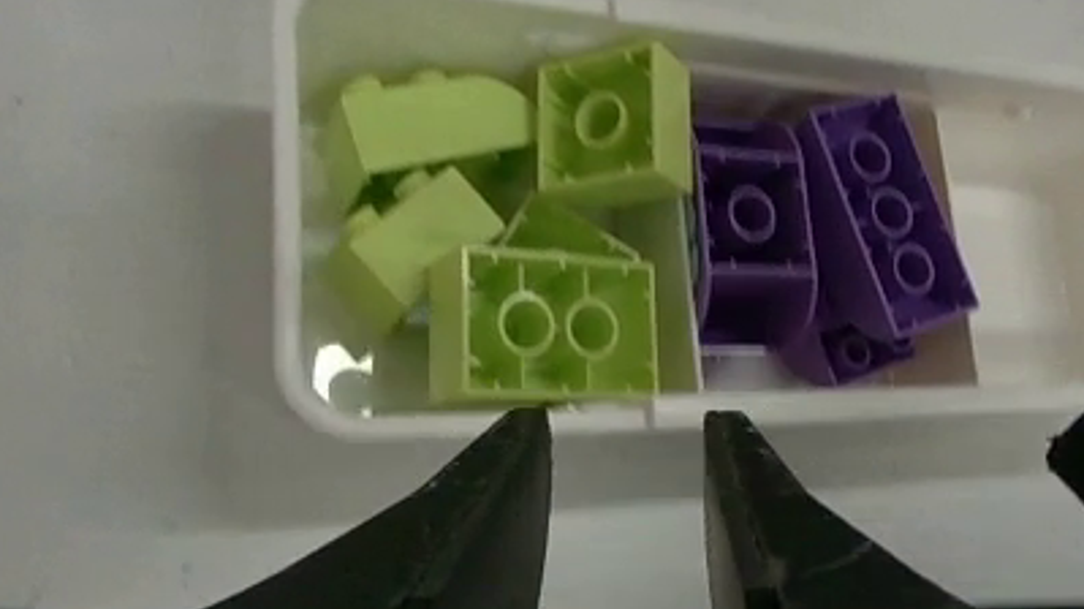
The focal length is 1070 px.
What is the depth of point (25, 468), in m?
0.221
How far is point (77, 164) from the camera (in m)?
0.239
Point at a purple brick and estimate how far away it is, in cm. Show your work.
Pixel: (889, 262)
Endpoints: (829, 107), (916, 332)
Size in the image = √((916 − 829)² + (332 − 107)²) = 241 px
Physical size ≈ 6.3 cm
Distance from the camera = focal length × physical size ÷ size in the image = 1070 × 6.3 ÷ 241 = 28.0 cm
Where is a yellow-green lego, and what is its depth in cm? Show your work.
Pixel: (378, 267)
Endpoints: (343, 299), (471, 185)
Size in the image = √((471 − 343)² + (299 − 185)²) = 171 px
Physical size ≈ 4.0 cm
Distance from the camera = focal length × physical size ÷ size in the image = 1070 × 4.0 ÷ 171 = 25.0 cm
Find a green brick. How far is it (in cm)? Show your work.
Pixel: (528, 327)
Endpoints: (430, 326), (653, 326)
Size in the image = 653 − 430 = 223 px
Physical size ≈ 4.9 cm
Distance from the camera = focal length × physical size ÷ size in the image = 1070 × 4.9 ÷ 223 = 23.5 cm
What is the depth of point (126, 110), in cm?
24.6
